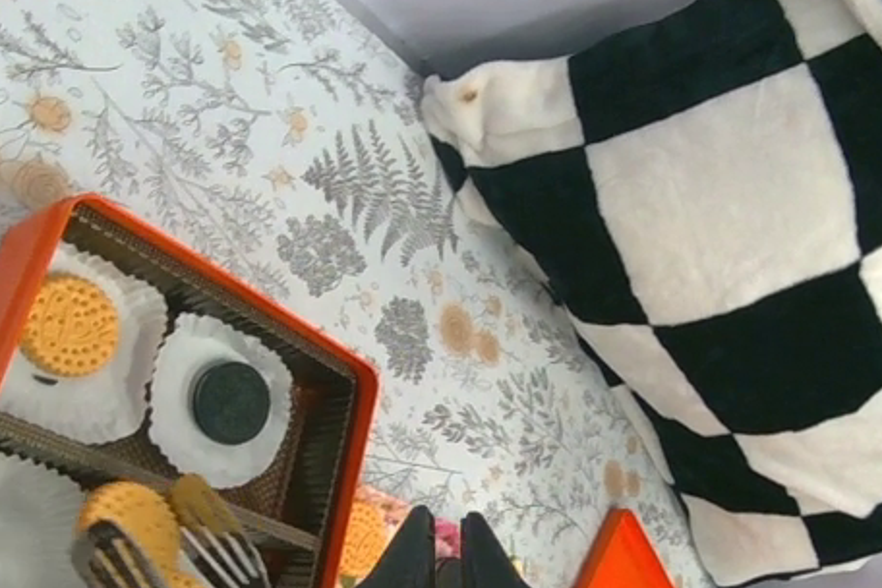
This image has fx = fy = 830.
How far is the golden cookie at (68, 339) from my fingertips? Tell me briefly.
The Euclidean distance from the gripper fingertips to the golden cookie at (68, 339) is 31 cm.
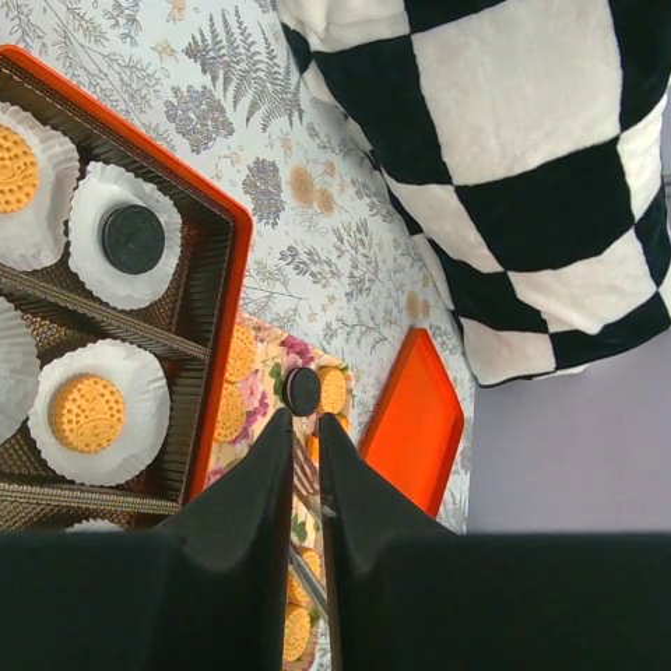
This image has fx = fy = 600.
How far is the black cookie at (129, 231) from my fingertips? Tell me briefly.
The Euclidean distance from the gripper fingertips to the black cookie at (129, 231) is 29 cm.
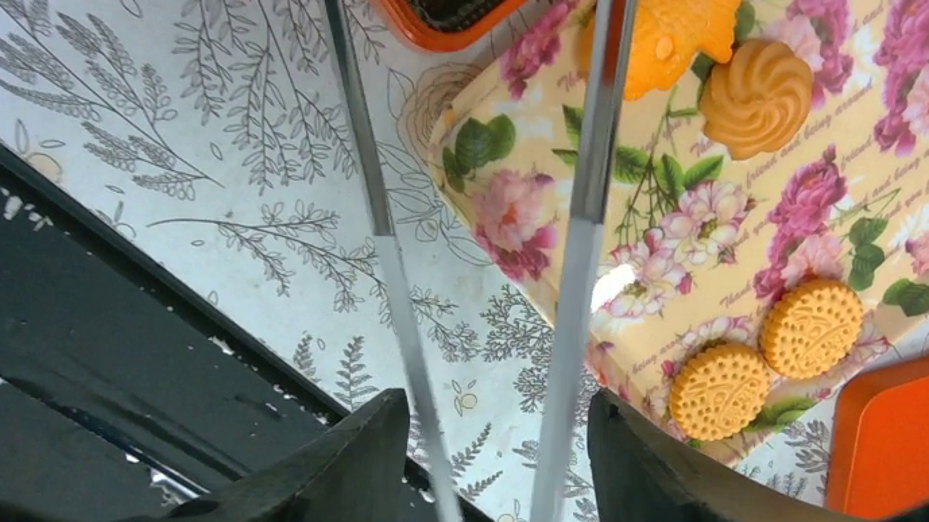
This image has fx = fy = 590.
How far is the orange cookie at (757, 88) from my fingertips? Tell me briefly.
The Euclidean distance from the gripper fingertips to the orange cookie at (757, 88) is 15 cm.
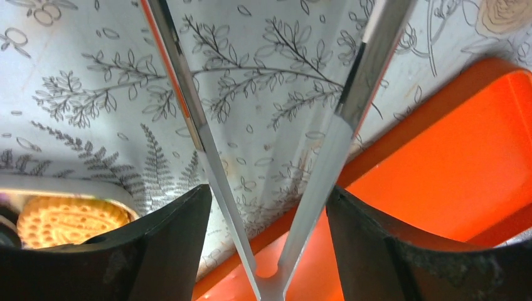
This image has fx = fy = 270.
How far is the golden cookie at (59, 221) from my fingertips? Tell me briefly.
The Euclidean distance from the gripper fingertips to the golden cookie at (59, 221) is 10 cm.
